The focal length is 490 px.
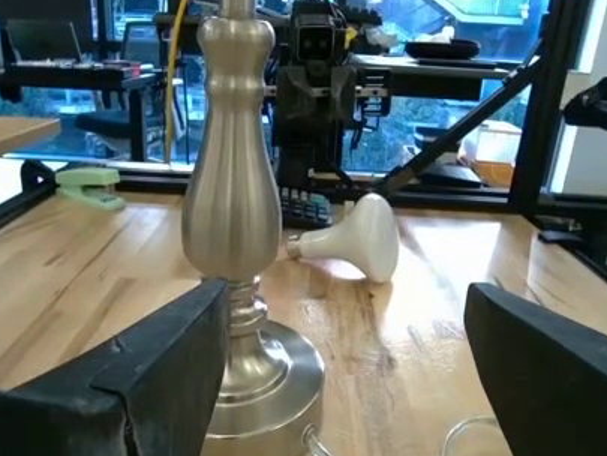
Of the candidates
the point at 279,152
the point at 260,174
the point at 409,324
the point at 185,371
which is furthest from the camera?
the point at 279,152

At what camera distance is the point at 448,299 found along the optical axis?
20.50 inches

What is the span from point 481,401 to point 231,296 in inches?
8.38

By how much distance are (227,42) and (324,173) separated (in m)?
0.640

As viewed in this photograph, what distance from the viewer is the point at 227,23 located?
23.6 cm

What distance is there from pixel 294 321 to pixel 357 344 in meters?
0.064

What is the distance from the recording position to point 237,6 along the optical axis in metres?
0.236

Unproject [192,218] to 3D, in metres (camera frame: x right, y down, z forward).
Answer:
(-0.063, -0.006, 0.273)

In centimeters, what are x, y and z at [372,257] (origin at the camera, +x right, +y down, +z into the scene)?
(7.4, 3.1, 52.9)

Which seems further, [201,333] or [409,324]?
[409,324]

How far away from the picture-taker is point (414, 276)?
0.567 metres

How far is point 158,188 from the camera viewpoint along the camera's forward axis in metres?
0.808

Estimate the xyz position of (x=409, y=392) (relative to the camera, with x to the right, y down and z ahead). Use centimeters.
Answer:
(8.1, 12.6, 37.6)

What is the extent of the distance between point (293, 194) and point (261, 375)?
462 mm

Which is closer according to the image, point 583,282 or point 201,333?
point 201,333

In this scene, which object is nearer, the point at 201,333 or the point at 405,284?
the point at 201,333

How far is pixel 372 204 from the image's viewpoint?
531 mm

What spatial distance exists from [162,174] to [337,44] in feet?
1.387

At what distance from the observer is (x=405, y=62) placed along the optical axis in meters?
1.200

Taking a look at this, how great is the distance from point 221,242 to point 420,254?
410 mm

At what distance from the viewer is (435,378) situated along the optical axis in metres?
0.394

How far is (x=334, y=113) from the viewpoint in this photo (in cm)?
57.3

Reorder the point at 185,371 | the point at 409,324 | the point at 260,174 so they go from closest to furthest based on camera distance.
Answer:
the point at 185,371
the point at 260,174
the point at 409,324
